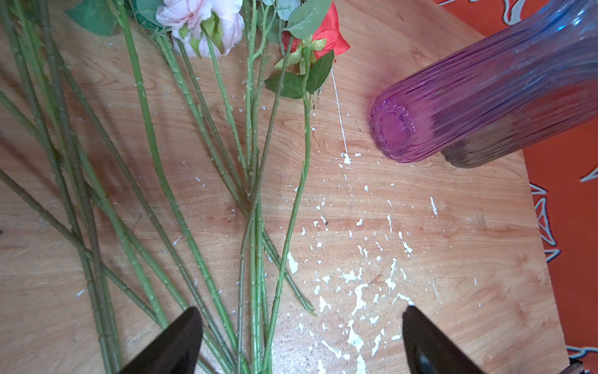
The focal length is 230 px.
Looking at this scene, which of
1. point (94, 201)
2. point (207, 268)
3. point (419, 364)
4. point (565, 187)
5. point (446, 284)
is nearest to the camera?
point (419, 364)

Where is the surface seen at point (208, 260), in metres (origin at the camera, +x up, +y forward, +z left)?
(-0.061, 0.206, 0.081)

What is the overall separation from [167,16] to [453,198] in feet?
1.472

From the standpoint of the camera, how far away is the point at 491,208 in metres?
0.445

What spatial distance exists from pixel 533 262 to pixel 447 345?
620mm

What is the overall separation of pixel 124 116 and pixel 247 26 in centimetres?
14.7

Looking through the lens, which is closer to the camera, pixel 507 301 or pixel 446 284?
pixel 446 284

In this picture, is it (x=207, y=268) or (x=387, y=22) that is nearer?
(x=207, y=268)

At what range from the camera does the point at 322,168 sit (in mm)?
280

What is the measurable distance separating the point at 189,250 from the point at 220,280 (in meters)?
0.037

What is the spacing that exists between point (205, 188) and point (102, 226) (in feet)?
0.258

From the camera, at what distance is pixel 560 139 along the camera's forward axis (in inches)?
22.35

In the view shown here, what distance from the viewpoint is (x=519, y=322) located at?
1.360 feet

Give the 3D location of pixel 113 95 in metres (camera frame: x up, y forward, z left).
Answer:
(0.072, 0.195, 0.157)

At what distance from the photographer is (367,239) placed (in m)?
0.291

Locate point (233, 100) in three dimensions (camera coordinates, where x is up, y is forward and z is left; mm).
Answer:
(85, 244, 69)

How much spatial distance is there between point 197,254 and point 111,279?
0.057 metres

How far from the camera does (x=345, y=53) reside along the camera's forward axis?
335mm

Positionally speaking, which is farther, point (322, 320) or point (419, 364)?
point (322, 320)

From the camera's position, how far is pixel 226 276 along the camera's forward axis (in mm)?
210

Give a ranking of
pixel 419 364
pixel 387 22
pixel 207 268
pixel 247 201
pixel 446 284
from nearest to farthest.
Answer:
pixel 419 364, pixel 207 268, pixel 247 201, pixel 446 284, pixel 387 22

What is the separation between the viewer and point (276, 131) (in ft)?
0.855

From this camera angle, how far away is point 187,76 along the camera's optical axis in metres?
0.227
